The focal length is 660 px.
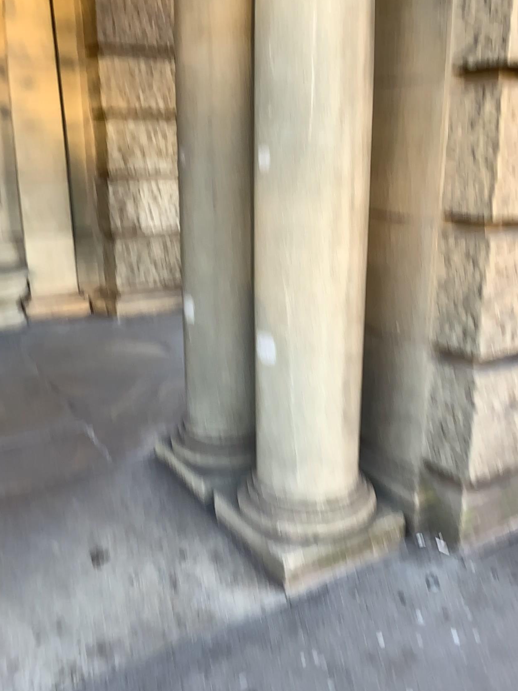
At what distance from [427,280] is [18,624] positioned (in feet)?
6.21

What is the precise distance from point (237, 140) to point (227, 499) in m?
1.49

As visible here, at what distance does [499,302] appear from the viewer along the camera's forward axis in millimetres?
2477

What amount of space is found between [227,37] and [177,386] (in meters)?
2.21

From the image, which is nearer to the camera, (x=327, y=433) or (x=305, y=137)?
(x=305, y=137)

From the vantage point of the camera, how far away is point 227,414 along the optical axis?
3.11 m

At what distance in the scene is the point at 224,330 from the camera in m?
2.98

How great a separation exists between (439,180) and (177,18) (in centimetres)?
122

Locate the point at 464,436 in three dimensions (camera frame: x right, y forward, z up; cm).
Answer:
(80, 257, -35)

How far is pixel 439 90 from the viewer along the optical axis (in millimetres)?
2323

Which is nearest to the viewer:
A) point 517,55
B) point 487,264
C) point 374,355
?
point 517,55

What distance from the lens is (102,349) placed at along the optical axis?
496 centimetres

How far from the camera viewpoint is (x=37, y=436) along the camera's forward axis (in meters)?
3.51

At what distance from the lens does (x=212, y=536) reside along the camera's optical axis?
2715mm

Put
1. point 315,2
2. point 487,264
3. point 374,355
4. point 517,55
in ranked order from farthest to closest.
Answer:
point 374,355 > point 487,264 > point 517,55 > point 315,2

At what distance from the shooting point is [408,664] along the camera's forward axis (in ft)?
6.80

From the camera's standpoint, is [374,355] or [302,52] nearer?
[302,52]

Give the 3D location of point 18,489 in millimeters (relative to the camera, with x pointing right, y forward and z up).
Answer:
(-1076, 3013, -646)

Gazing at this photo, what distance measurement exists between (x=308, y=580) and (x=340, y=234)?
1.26 m

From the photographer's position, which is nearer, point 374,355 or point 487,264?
point 487,264

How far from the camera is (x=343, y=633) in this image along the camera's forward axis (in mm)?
2205

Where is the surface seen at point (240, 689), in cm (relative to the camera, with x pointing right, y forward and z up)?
(-5, 199, -101)

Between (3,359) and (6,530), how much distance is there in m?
2.28
